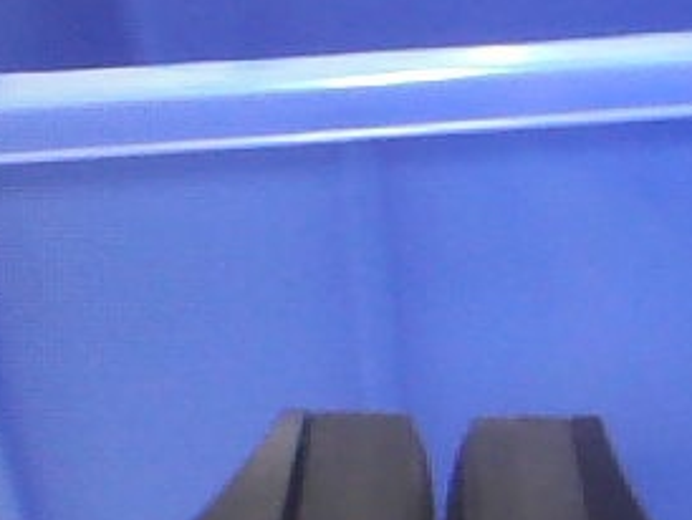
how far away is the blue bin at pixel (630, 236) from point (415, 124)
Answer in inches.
around 2.5 in
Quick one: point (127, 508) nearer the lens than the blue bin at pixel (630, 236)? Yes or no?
no
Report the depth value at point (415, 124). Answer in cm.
around 26.7 cm
